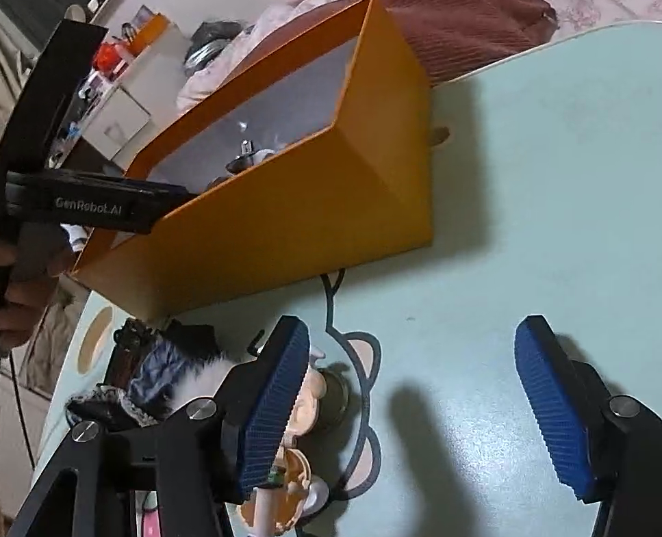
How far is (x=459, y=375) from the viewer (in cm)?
12.5

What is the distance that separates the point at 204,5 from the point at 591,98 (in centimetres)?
153.1

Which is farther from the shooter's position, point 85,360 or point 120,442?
point 85,360

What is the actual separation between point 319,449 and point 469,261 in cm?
8.7

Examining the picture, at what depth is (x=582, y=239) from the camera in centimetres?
11.8

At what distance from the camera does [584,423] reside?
0.066 m

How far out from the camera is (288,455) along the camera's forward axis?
0.412ft

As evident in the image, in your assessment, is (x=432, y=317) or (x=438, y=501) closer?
(x=438, y=501)

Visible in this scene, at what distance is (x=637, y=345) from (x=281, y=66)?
0.227 meters

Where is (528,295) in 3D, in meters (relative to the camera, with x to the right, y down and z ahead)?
(0.061, 0.010, 0.123)

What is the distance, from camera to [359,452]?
13.4 centimetres

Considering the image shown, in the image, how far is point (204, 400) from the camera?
0.084m

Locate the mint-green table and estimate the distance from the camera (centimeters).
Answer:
(582, 185), 12.7 centimeters

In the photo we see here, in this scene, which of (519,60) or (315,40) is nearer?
(519,60)

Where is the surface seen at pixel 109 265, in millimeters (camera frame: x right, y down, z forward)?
(-129, 2, 222)

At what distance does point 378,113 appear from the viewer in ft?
0.483

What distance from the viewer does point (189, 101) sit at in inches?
42.48

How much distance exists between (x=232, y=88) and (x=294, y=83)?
0.145 ft
